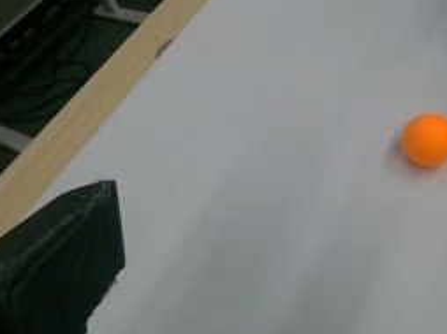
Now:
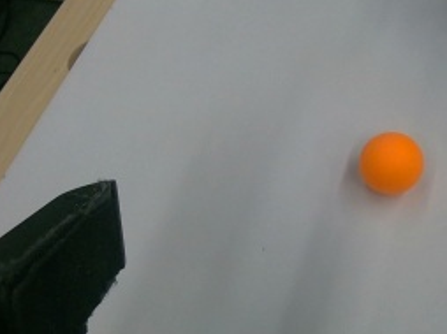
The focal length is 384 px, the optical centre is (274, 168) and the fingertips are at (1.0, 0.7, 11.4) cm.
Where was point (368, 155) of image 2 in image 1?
[410, 132]
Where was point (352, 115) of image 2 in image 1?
[398, 106]
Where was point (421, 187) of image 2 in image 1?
out of view
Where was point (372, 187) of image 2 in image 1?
[412, 159]
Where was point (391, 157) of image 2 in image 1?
[430, 134]
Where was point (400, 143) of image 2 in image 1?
[439, 123]
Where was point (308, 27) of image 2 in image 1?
[365, 35]
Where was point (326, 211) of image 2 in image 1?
[366, 185]
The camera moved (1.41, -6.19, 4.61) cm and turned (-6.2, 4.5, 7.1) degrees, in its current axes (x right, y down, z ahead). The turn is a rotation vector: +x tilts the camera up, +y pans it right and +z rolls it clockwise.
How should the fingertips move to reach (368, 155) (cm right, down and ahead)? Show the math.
In image 1: (410, 132)
Lens distortion: small
Corrected for the turn = (410, 132) rotated by (6.2, -4.5, -7.1) degrees = (371, 76)
Parallax in y = 76 − 155 = -79 px
Pixels from centre = 76 − 168 = -92 px
Depth = (focal length × move down − pixels from centre × move ahead) / parallax = (384 × (-6.19) − (-92) × 4.61) / (-79) = (-2376.96 − (-424.12)) / (-79) = -1952.84 / (-79) = 24.7 cm
Right of the camera = (x − centre x) × depth / focal length = (368 − 274) × 24.7 / 384 = 6.0 cm
Down from the camera = (y − centre y) × depth / focal length = (155 − 168) × 24.7 / 384 = -0.8 cm
Offset = (right, down, depth) − fingertips = (6.0, -0.8, 24.7) − (1.0, 0.7, 11.4) = (5.0, -1.5, 13.3) cm
Between the fingers? no
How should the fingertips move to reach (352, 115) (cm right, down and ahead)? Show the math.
In image 1: (398, 106)
Lens distortion: small
Corrected for the turn = (398, 106) rotated by (6.2, -4.5, -7.1) degrees = (357, 51)
Parallax in y = 51 − 115 = -64 px
Pixels from centre = 51 − 168 = -117 px
Depth = (focal length × move down − pixels from centre × move ahead) / parallax = (384 × (-6.19) − (-117) × 4.61) / (-64) = (-2376.96 − (-539.37)) / (-64) = -1837.59 / (-64) = 28.7 cm
Right of the camera = (x − centre x) × depth / focal length = (352 − 274) × 28.7 / 384 = 5.8 cm
Down from the camera = (y − centre y) × depth / focal length = (115 − 168) × 28.7 / 384 = -4.0 cm
Offset = (right, down, depth) − fingertips = (5.8, -4.0, 28.7) − (1.0, 0.7, 11.4) = (4.8, -4.7, 17.3) cm
Between the fingers? no
